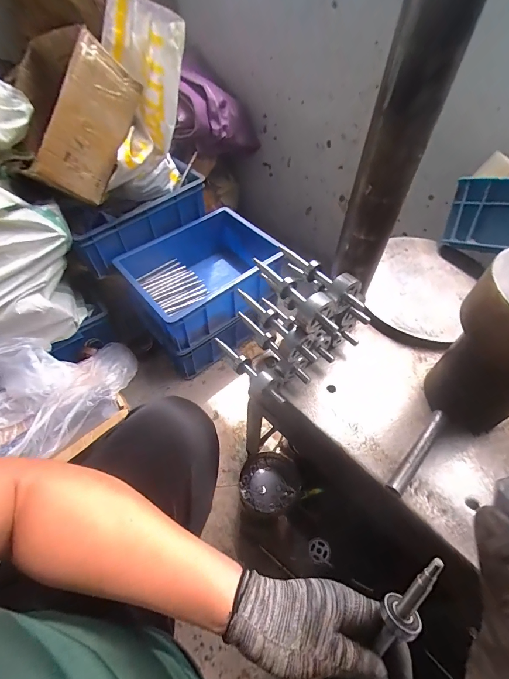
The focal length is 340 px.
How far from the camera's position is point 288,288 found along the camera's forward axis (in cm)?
46.0

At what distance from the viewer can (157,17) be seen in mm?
704

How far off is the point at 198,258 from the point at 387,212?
0.756 metres

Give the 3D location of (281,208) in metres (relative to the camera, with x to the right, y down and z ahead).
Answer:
(0.102, -0.499, 1.295)

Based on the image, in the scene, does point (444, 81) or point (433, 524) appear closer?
point (444, 81)

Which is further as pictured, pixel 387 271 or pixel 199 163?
pixel 199 163

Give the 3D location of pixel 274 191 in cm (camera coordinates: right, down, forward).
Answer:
(7.3, -55.0, 126.5)

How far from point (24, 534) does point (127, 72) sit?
864 millimetres

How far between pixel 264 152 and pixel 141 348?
815 millimetres

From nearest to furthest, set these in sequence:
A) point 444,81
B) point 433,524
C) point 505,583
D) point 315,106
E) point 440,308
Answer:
point 505,583
point 444,81
point 433,524
point 440,308
point 315,106

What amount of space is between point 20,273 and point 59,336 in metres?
0.194

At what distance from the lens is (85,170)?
747 millimetres

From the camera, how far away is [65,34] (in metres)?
0.680

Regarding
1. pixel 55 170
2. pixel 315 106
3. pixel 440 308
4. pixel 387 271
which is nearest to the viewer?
pixel 440 308

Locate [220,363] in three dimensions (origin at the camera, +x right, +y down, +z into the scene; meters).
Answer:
(-0.106, 0.074, 1.055)

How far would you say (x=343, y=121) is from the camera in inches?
39.80

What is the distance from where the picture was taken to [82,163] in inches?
28.96

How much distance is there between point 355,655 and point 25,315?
87.6cm

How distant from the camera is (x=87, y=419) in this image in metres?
0.800

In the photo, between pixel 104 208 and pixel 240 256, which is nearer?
pixel 104 208

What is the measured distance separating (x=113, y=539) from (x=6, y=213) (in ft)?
2.338

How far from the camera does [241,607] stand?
283mm

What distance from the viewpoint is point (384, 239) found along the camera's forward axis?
0.459 meters
